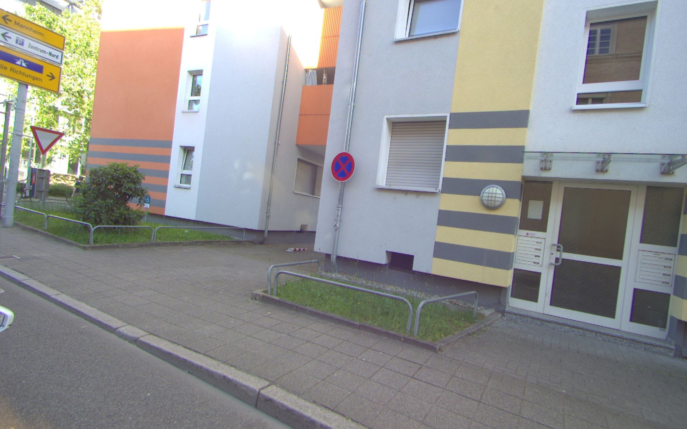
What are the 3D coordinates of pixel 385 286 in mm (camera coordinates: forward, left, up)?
(6847, -786, -1165)

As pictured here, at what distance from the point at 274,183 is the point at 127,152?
7291mm

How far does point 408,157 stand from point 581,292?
365 cm

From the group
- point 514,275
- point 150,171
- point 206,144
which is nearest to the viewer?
point 514,275

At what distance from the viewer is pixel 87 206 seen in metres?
9.09

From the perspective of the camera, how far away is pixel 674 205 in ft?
16.6

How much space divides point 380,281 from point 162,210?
34.5 feet

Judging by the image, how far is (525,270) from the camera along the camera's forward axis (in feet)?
19.6

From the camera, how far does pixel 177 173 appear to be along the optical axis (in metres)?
13.6

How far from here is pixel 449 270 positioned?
6180 millimetres

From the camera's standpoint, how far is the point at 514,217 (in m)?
5.69

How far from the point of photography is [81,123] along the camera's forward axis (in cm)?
3565

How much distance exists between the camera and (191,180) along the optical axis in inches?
520

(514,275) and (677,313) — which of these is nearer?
(677,313)

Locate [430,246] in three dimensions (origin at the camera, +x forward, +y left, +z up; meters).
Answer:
(6.37, -1.55, -0.39)

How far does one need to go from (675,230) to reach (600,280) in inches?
46.2

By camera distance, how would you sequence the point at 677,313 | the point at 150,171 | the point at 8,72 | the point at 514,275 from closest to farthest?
the point at 677,313
the point at 514,275
the point at 8,72
the point at 150,171

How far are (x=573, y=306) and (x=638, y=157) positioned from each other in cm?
232

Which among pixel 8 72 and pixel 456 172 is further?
pixel 8 72

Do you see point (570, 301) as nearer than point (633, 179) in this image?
No

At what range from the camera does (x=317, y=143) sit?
12.8 m

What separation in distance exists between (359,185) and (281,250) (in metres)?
5.33

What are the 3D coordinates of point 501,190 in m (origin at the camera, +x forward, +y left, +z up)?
(5.78, -2.56, 0.53)
